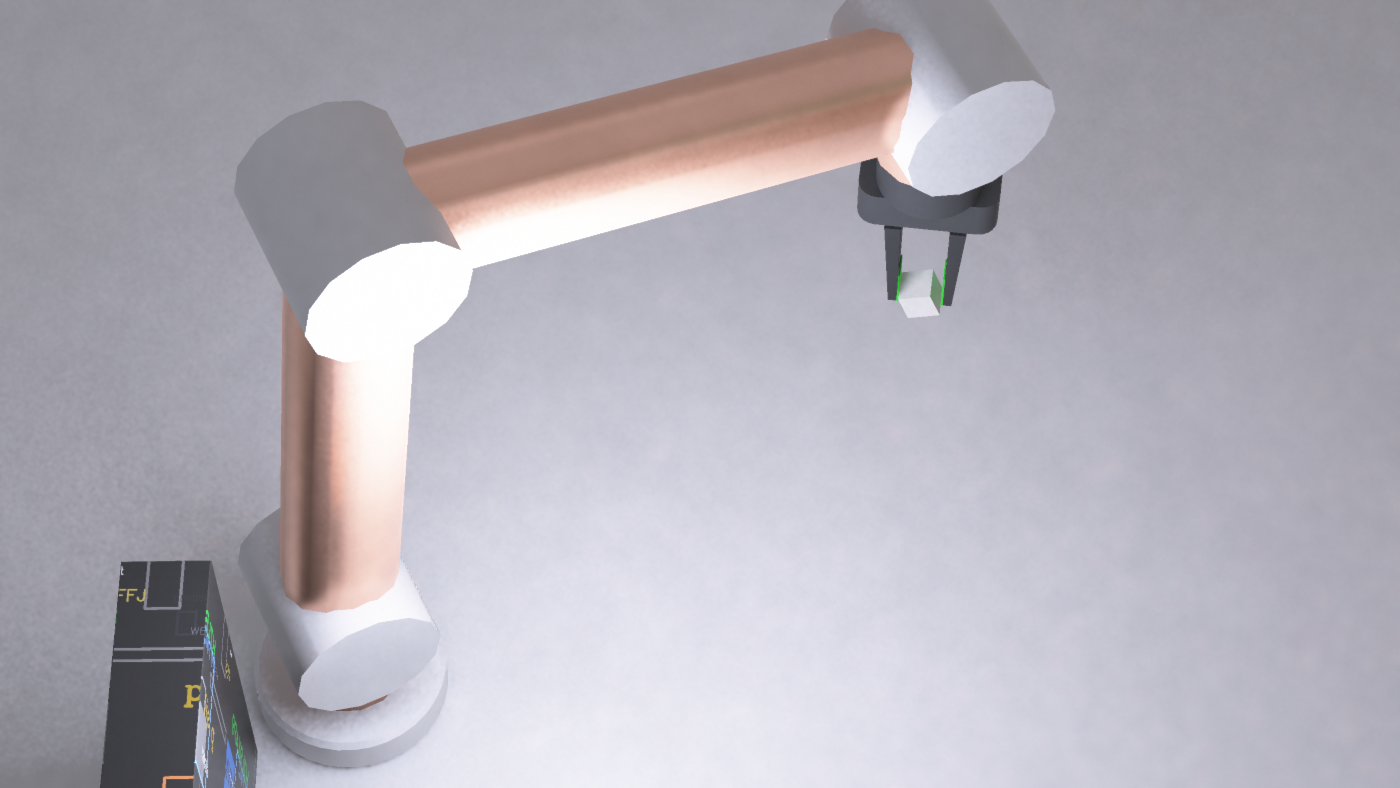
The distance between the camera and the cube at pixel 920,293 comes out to 7.4 feet.
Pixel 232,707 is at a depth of 7.1 feet.
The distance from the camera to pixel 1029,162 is 8.6 feet.
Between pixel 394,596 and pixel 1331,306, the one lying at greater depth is pixel 1331,306.
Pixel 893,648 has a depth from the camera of 7.8 feet.
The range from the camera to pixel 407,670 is 7.3 feet.
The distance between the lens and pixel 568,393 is 8.1 feet.
